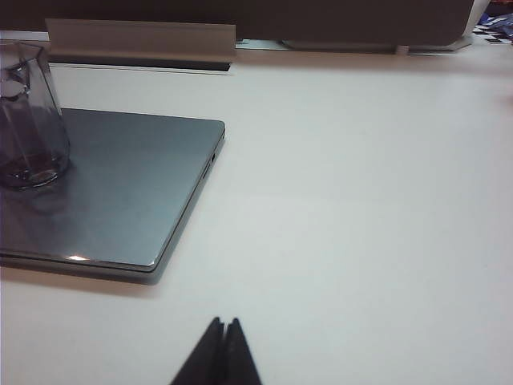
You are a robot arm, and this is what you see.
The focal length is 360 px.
Prompt: How far do the arm's fingertips sit from the laptop at (129, 188)?
Response: 25.0 centimeters

